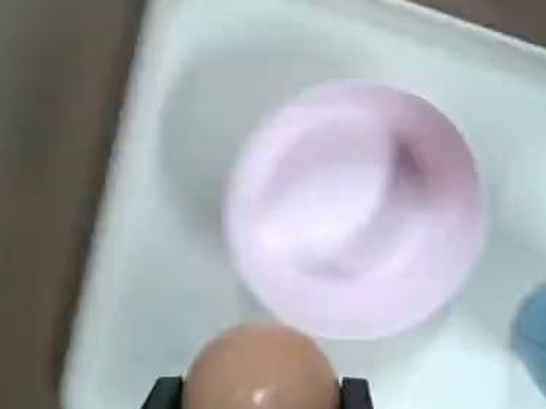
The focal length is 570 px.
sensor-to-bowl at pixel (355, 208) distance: 28.5 cm.
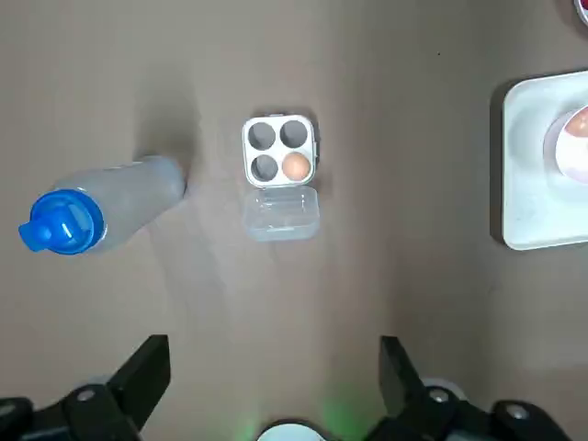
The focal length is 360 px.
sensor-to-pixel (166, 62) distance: 51.6 cm.
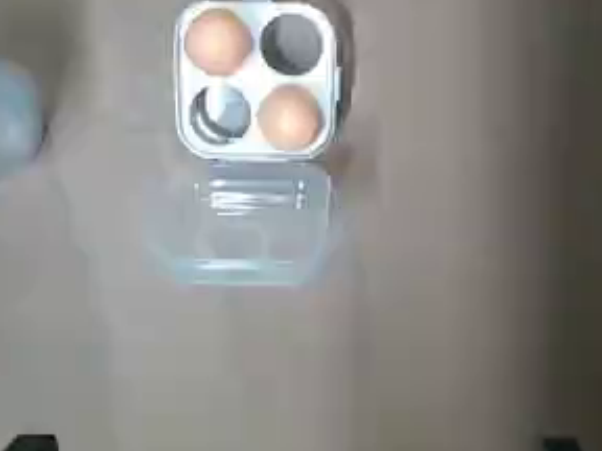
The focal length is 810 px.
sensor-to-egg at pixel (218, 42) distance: 49.9 cm.
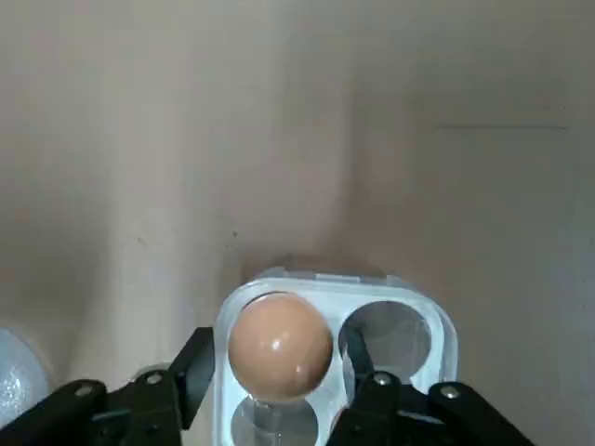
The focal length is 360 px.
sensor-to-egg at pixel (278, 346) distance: 13.8 cm.
